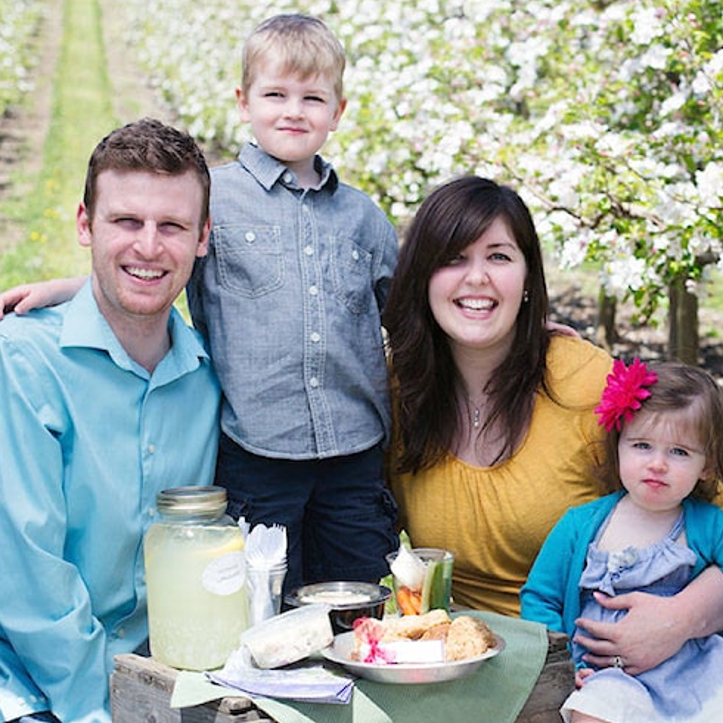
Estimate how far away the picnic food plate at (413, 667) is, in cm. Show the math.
Edge pixels: (324, 651), (495, 657)
Physical size ≈ 34.5 cm
Size in pixels = sqrt((495 - 324)^2 + (657 - 651)^2) = 171 px
Focal length ≈ 1430 px
Depth = focal length * physical size / size in pixels = 1430 * 34.5 / 171 = 288.5 cm
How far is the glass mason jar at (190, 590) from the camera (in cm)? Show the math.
Edge pixels: (190, 486), (201, 671)
Physical size ≈ 38.2 cm
Size in pixels = sqrt((201 - 190)^2 + (671 - 486)^2) = 185 px
Depth = focal length * physical size / size in pixels = 1430 * 38.2 / 185 = 295.3 cm
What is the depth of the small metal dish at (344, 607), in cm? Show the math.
Edge pixels: (284, 600), (389, 600)
Physical size ≈ 23.0 cm
Size in pixels = 389 - 284 = 105 px
Depth = focal length * physical size / size in pixels = 1430 * 23.0 / 105 = 313.2 cm
